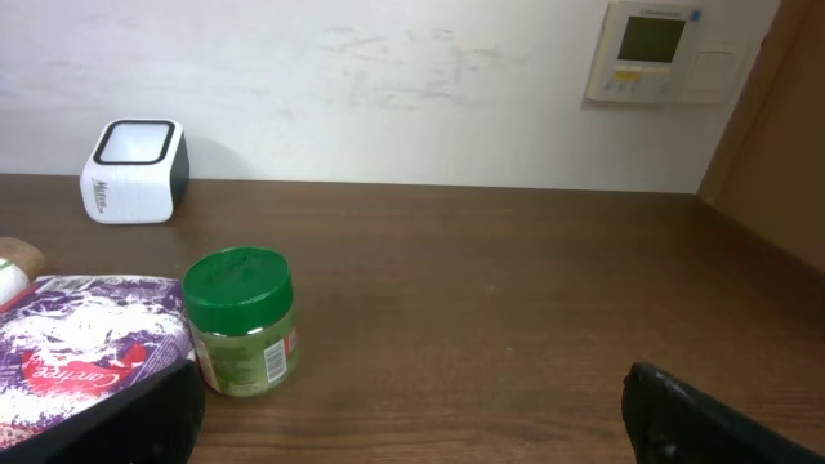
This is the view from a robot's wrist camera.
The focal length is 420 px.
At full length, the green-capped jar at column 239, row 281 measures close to 0.10 meters.
